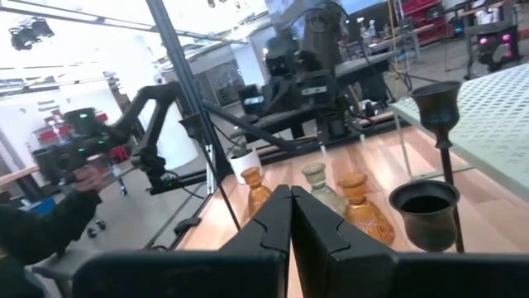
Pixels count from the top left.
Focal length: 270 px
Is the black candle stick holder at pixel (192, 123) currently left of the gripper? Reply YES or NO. YES
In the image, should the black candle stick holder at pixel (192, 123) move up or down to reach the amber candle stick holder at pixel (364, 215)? down
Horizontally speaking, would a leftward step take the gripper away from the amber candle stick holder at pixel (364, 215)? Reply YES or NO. YES
